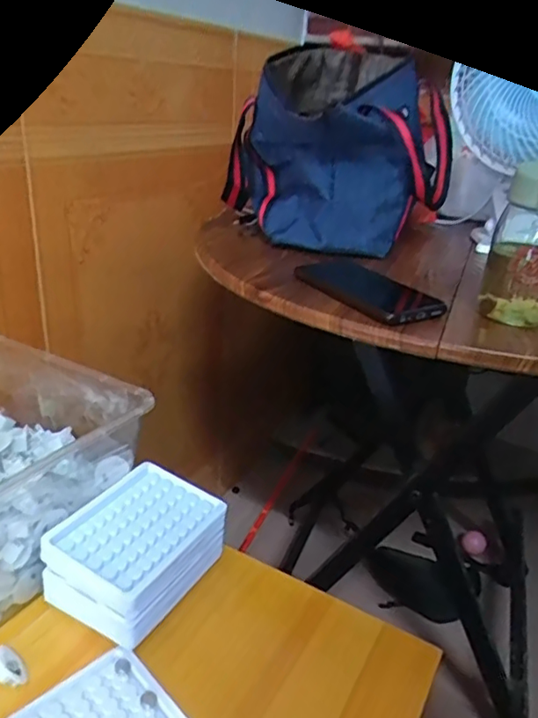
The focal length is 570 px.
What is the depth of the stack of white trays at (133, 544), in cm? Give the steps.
Opposite edges: (190, 483), (67, 615)
Physical size ~ 15.8 cm
Size in the image = sqrt((190 - 67)**2 + (615 - 483)**2) = 180 px
Depth = focal length * physical size / size in the image = 570 * 15.8 / 180 = 50.0 cm
